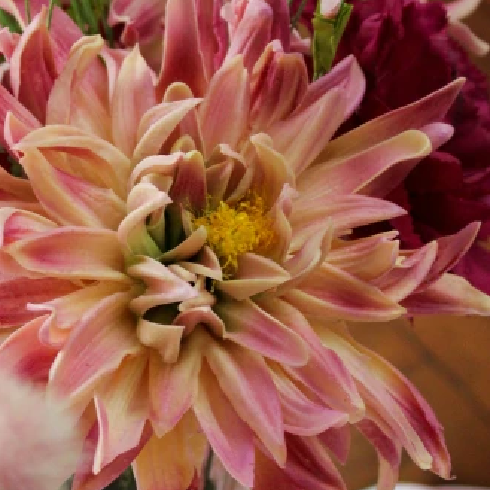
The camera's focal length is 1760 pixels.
Operator: Determine the physical width of the dahlia yellow center at (237,230). Use millimetres. A rough figure will do.
Robot: Roughly 14 millimetres.
Operator: Distance between the dahlia petal at (395,405) and the dahlia yellow center at (237,230) please
Use millimetres. A rough figure will do.
Robot: About 50 millimetres apart.
Operator: How wide does the hand have to open to take the dahlia petal at (395,405) in millimetres? A rough figure will do.
Robot: Around 11 millimetres, I'd say.
